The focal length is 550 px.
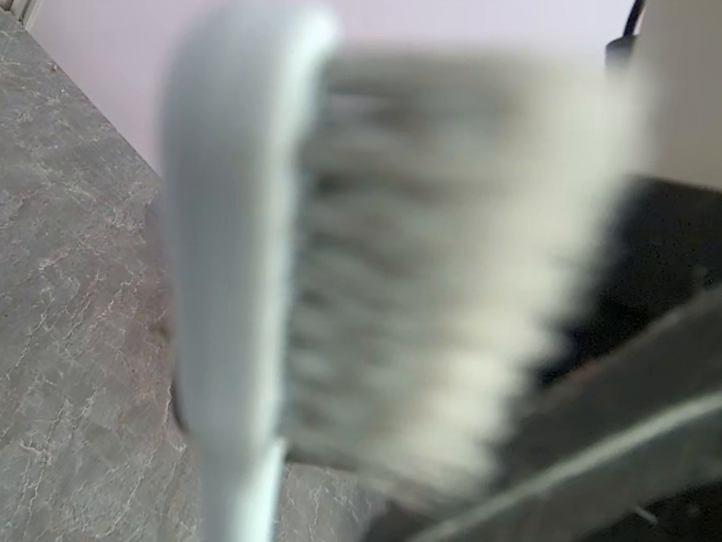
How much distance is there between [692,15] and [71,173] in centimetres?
53.0

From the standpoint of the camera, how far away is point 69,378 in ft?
1.180

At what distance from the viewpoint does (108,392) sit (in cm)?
38.0

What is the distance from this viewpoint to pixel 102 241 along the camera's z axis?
48.4cm

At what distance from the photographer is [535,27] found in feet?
2.037

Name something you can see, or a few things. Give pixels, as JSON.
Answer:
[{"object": "light-blue toothbrush", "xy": [232, 416]}]

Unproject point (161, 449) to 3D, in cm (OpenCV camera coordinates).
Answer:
(-14.8, 12.6, 38.7)

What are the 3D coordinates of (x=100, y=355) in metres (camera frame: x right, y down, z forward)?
(-0.202, 0.062, 0.396)

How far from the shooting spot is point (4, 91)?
50.9 centimetres

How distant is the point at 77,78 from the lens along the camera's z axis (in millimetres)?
671

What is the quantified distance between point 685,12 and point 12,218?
1.497ft

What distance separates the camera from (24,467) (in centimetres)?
29.3

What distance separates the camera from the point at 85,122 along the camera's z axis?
0.592 m

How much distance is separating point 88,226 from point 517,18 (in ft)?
1.513
